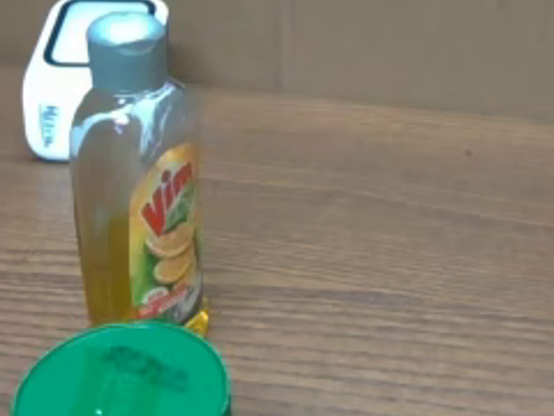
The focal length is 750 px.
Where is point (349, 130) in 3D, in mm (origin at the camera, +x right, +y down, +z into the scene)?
(58, -62, 588)

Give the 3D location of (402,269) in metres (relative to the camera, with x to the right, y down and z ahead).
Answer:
(0.073, 0.035, 0.432)

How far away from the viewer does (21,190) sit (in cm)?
50.7

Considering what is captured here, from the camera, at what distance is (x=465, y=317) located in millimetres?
396

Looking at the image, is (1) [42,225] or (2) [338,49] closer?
(1) [42,225]

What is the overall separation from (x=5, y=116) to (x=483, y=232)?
38.3 cm

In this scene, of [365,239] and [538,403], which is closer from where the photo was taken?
[538,403]

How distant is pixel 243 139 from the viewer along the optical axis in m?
0.572

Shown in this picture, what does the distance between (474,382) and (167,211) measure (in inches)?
6.53

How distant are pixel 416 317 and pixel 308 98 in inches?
11.66

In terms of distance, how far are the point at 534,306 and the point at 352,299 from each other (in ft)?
0.323

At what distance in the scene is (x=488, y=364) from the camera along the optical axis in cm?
36.6

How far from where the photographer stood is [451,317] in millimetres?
396

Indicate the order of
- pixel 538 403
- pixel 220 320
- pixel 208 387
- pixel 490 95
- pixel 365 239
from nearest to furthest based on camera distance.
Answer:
pixel 208 387 → pixel 538 403 → pixel 220 320 → pixel 365 239 → pixel 490 95

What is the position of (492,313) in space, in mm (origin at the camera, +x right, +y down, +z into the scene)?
(115, 56, 400)

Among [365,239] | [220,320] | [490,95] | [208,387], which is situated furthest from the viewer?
[490,95]

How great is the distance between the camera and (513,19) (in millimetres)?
569

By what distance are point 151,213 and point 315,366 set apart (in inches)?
4.57

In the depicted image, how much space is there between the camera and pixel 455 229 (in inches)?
18.40

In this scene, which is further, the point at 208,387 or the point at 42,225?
the point at 42,225

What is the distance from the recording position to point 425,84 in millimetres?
615

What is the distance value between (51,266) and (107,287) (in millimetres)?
120

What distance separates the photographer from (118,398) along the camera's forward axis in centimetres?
23.2
